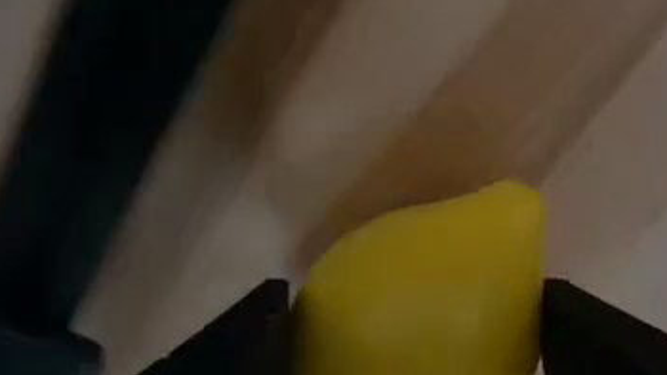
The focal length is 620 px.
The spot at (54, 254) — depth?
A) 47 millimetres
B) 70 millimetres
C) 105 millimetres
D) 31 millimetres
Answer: C) 105 millimetres
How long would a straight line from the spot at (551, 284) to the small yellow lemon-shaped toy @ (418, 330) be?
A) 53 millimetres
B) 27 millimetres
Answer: B) 27 millimetres
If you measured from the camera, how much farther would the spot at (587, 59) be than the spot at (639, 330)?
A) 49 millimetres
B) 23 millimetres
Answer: B) 23 millimetres
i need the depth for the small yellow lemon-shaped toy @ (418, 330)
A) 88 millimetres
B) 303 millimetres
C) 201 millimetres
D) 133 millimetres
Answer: A) 88 millimetres
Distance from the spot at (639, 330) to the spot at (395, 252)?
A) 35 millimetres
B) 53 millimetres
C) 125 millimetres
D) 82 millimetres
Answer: A) 35 millimetres
